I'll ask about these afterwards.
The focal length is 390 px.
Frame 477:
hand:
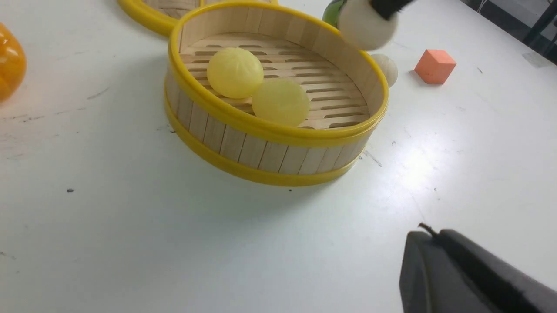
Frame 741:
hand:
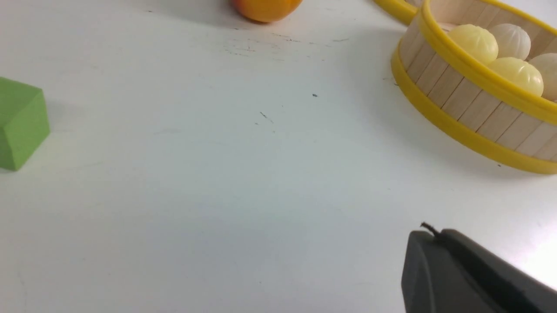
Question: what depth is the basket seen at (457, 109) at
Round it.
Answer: 35 centimetres

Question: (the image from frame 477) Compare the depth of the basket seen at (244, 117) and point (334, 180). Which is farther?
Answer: point (334, 180)

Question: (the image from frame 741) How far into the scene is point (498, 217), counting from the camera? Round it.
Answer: 31 centimetres

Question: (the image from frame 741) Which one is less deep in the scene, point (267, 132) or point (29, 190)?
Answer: point (29, 190)

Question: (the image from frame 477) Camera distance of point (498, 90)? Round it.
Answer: 66 centimetres

